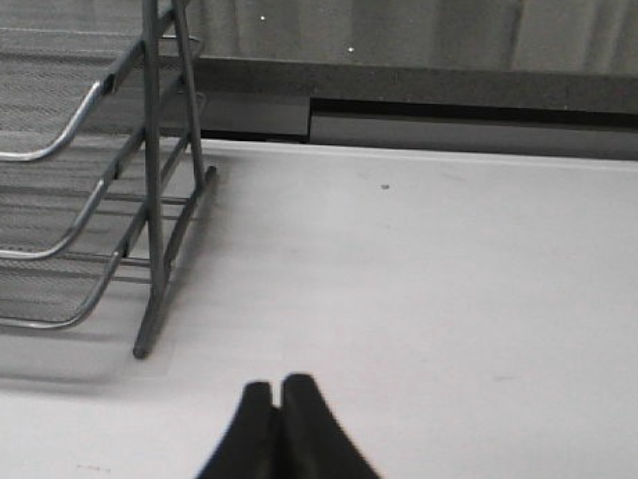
**Question:** Where along the depth axis is the spot at pixel x=267, y=60, counting from the camera? [centimetres]
**Answer:** 72.3 cm

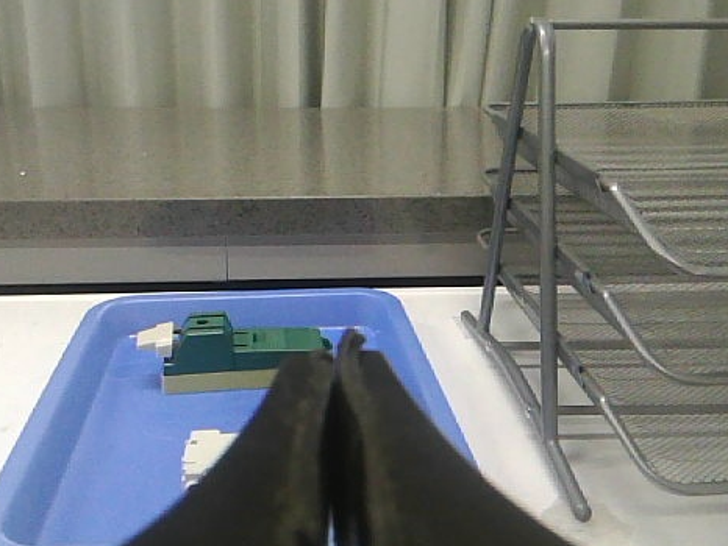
**Question:** Where along the depth axis is the spot at pixel x=157, y=543, counting from the camera? [centimetres]
**Answer:** 6.9 cm

